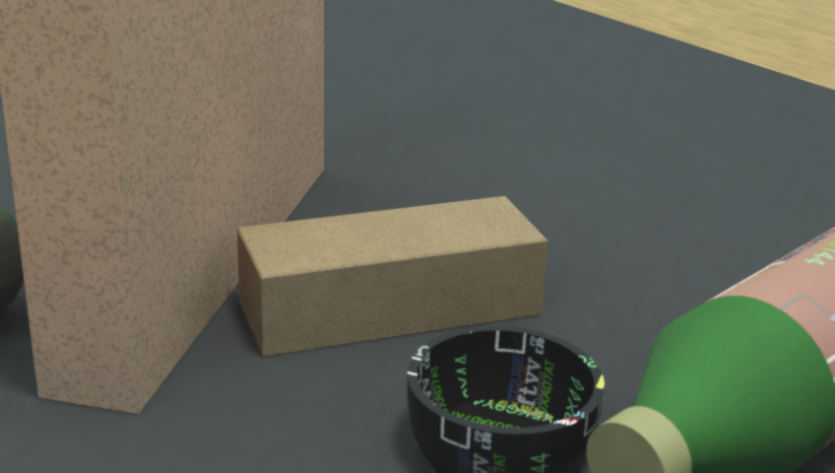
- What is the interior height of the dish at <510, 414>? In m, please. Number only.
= 0.027
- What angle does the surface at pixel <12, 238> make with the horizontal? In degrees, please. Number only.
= 64
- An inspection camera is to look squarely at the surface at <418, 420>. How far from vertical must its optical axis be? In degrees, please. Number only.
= 86
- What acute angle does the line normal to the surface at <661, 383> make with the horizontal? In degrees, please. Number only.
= 52
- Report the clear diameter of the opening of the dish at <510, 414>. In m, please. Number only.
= 0.061
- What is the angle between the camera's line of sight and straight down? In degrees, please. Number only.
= 63
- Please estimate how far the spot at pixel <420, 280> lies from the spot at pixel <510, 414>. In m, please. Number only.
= 0.072
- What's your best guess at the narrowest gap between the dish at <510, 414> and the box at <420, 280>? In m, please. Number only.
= 0.048
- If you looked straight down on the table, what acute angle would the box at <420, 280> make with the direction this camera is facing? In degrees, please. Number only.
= 70
